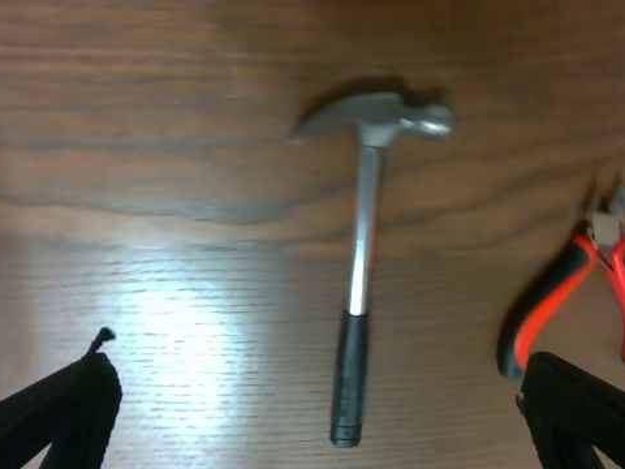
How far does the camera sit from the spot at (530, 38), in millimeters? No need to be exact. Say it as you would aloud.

one hundred eighty-two millimetres

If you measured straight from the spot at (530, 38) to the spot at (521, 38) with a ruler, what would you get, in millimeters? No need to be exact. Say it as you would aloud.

four millimetres

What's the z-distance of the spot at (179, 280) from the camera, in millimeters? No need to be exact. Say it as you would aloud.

two hundred six millimetres

